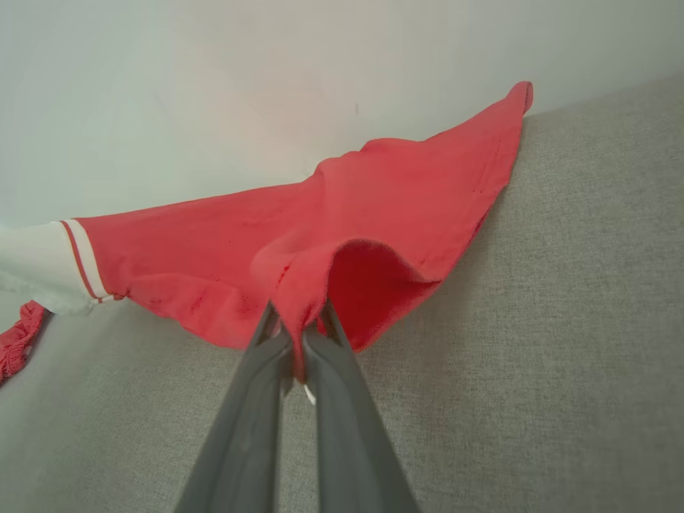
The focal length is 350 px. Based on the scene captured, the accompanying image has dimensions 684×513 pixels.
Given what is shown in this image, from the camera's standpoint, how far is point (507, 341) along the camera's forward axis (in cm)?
18.1

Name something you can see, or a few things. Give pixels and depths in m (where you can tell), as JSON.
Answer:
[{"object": "red cloth", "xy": [9, 350]}, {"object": "pale wall", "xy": [141, 86], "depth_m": 0.492}, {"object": "garment", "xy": [312, 236]}]

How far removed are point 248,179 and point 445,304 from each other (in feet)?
1.440

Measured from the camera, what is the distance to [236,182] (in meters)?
0.575

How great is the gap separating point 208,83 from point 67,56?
0.757 feet

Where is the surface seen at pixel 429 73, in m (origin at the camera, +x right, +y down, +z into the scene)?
(0.094, -0.197, 0.399)

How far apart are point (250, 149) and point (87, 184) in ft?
1.341

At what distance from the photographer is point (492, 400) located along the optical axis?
6.41 inches

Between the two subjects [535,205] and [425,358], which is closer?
[425,358]

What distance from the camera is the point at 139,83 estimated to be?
48.9 cm

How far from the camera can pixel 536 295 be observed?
0.630 feet

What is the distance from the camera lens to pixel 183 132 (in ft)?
1.744

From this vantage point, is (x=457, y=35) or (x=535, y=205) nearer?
(x=535, y=205)

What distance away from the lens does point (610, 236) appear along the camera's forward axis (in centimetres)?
19.9

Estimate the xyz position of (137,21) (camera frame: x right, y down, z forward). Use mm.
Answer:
(-255, -294, 429)

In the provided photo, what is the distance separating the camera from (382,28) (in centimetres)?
38.0

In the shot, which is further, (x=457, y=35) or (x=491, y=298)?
(x=457, y=35)

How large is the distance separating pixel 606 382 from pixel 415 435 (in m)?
0.085
